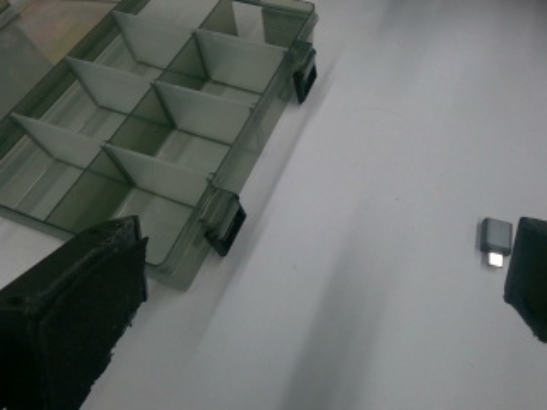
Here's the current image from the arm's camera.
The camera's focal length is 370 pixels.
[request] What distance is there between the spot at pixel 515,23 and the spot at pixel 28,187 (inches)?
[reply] approx. 14.6 in
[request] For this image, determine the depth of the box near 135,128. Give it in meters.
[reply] approx. 0.214 m
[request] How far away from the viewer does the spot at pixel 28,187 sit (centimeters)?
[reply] approx. 23.6 cm
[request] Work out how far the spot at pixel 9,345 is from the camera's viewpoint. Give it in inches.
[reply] approx. 2.2 in
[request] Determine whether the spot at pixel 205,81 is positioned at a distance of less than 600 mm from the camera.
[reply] yep
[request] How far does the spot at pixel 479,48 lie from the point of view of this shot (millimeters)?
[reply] approx. 272 mm
